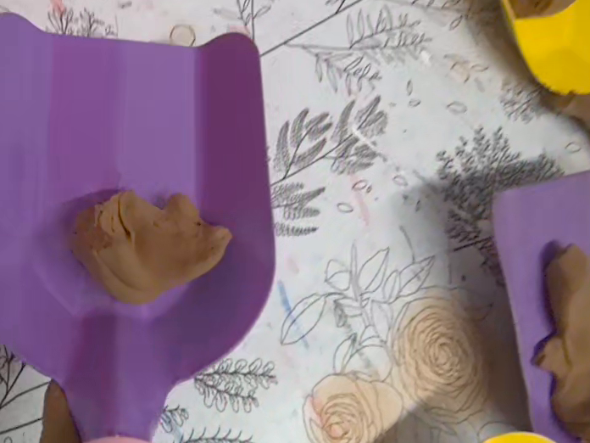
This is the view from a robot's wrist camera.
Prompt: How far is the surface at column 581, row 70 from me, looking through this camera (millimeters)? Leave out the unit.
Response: 267

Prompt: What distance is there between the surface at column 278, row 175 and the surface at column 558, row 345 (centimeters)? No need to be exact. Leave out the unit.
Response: 10

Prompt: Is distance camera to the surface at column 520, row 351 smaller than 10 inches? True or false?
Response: true

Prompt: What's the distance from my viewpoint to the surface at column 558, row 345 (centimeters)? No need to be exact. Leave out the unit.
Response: 21

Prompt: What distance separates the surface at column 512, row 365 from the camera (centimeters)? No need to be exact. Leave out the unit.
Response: 22

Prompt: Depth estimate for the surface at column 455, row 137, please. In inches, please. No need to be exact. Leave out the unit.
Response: 9

